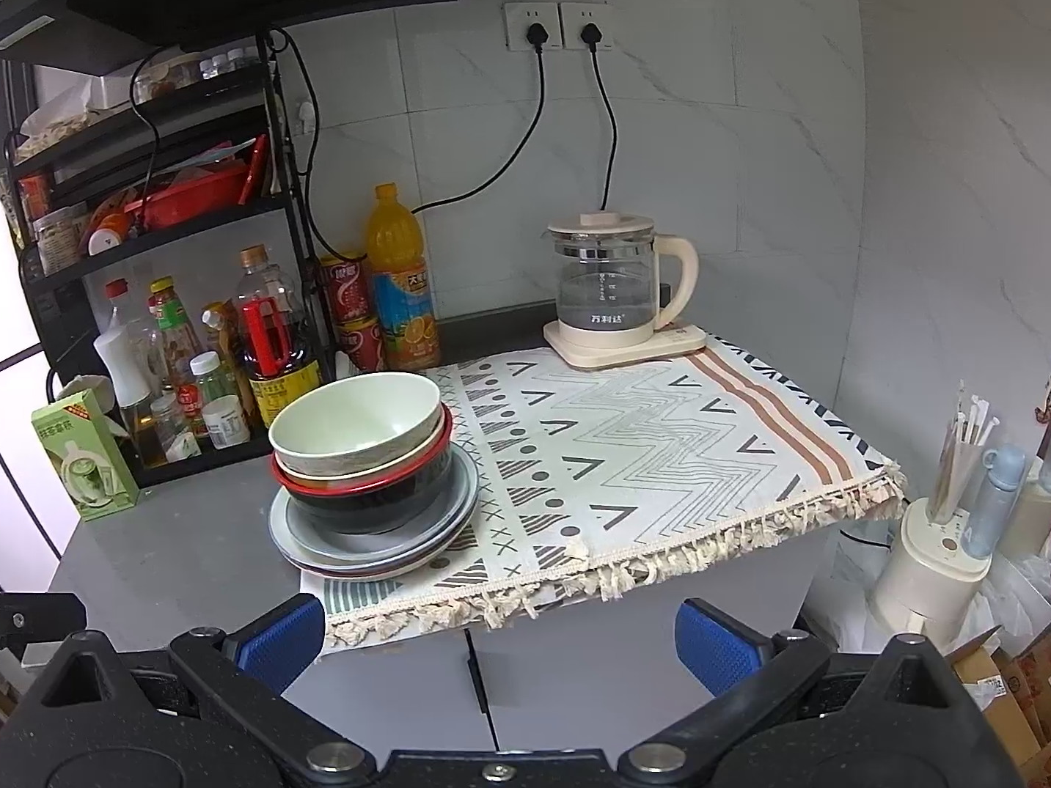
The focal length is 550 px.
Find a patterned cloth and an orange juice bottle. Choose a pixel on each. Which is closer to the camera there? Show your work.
Patterned cloth: pixel (618, 479), depth ≈ 55.0 cm
Orange juice bottle: pixel (402, 294), depth ≈ 72.9 cm
Compare the depths: 55.0 < 72.9
Closer: patterned cloth
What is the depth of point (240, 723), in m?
0.06
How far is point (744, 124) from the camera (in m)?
0.78
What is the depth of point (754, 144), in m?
0.81
